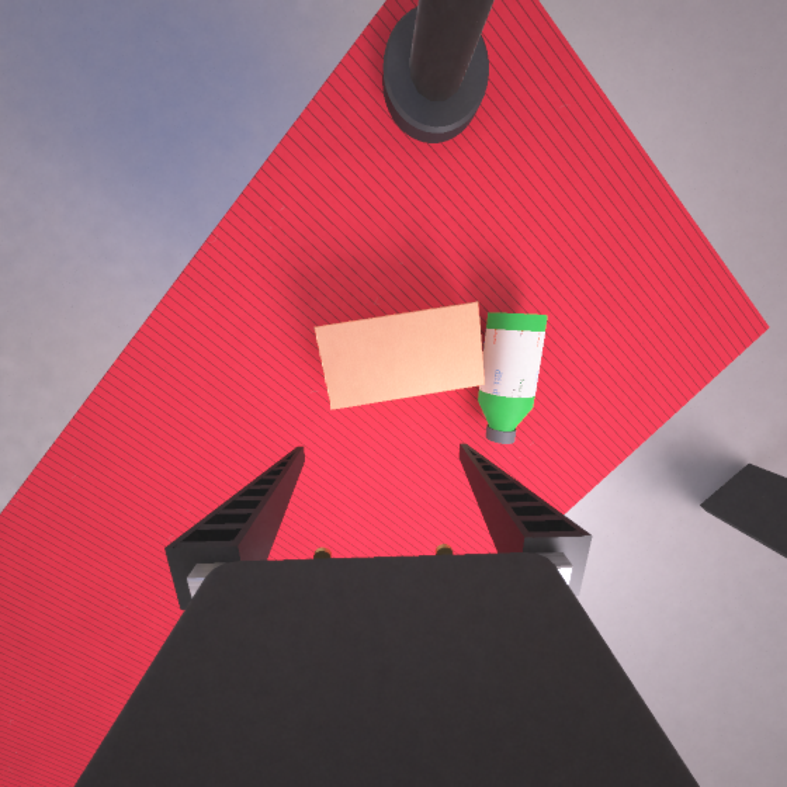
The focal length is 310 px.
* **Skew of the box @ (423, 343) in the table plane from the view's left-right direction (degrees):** 9
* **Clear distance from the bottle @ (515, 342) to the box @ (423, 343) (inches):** 0.3
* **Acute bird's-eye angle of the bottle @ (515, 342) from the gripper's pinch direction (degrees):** 87
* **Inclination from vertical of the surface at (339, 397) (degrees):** 90
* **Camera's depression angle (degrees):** 76
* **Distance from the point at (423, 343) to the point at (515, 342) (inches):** 3.3
